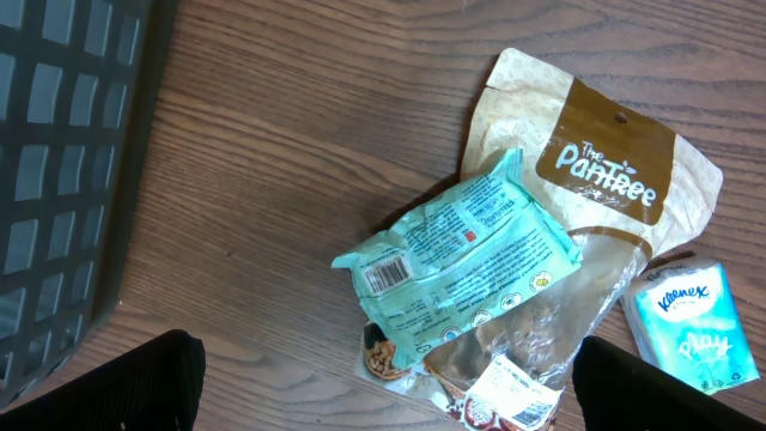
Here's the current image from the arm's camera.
What's your best estimate of how long the teal packet seen at (476, 249) is (m)? Digits only.
Answer: 0.11
0.04 m wide hole, the teal packet seen at (476, 249) pass or not
Answer: no
distance from camera to the teal packet seen at (476, 249) (m)? Digits only.
Answer: 0.21
